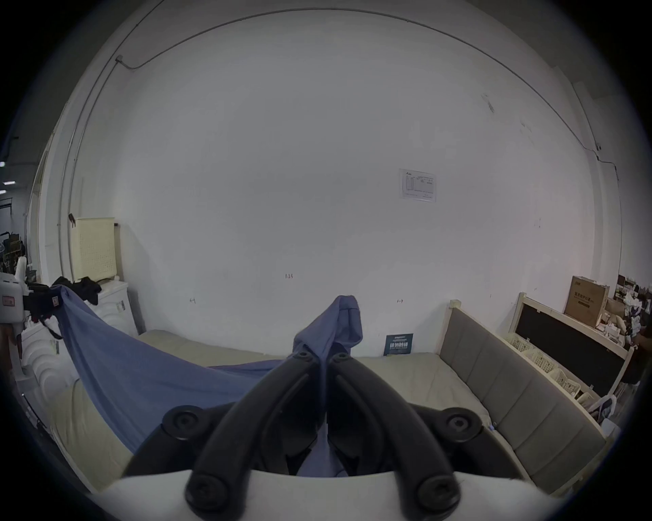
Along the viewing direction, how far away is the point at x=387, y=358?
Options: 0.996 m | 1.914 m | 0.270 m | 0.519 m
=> 0.996 m
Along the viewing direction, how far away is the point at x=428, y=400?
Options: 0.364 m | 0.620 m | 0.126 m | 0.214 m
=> 0.620 m
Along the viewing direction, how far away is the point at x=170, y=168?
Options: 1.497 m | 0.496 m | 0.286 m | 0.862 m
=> 0.862 m
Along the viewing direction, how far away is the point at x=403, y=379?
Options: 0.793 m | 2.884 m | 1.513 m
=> 0.793 m
